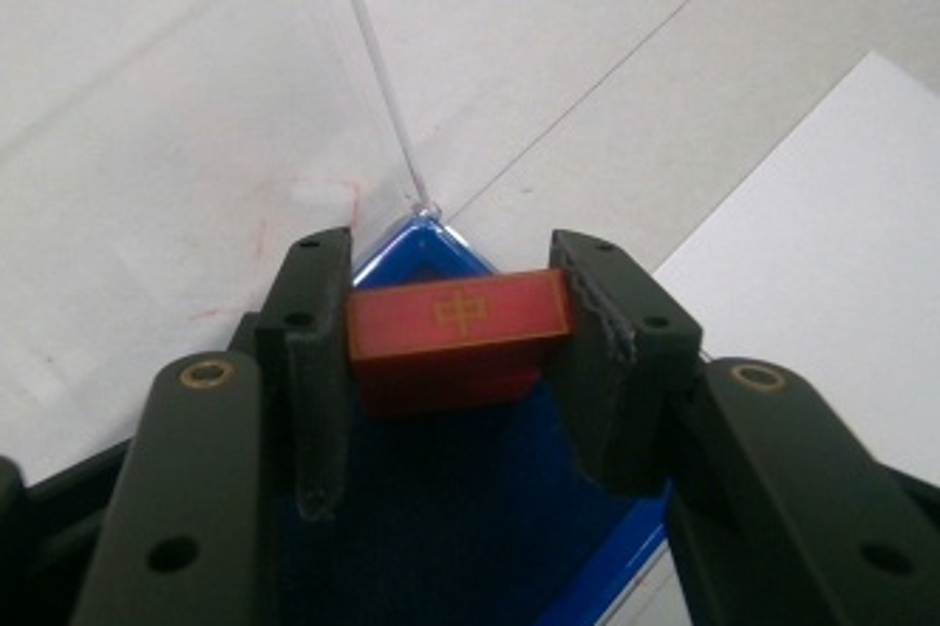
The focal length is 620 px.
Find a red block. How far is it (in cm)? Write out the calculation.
Pixel: (451, 338)
Edges: (353, 356), (569, 328)
Apparent size = √((569 - 353)² + (356 - 328)²) = 218 px
Physical size ≈ 3.5 cm
Depth = focal length × physical size / apparent size = 620 × 3.5 / 218 = 10.0 cm
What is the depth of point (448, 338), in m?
0.097
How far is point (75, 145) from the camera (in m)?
0.158
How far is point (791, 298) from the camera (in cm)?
14.8
